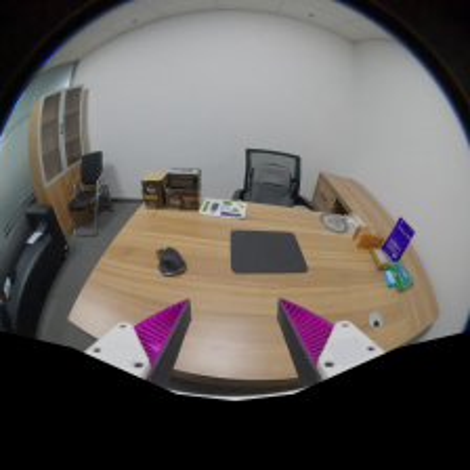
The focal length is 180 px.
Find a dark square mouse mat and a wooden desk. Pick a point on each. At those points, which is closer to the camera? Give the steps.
Dark square mouse mat: at (267, 252), depth ~ 61.9 cm
Wooden desk: at (210, 294), depth ~ 47.9 cm
Depths: 47.9 < 61.9
Closer: wooden desk
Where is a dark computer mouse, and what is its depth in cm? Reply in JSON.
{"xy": [171, 263], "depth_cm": 52.0}
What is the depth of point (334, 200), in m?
1.205
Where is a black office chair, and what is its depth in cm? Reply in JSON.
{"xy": [269, 175], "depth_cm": 117.6}
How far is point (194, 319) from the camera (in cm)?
41.3
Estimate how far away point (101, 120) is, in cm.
143.4
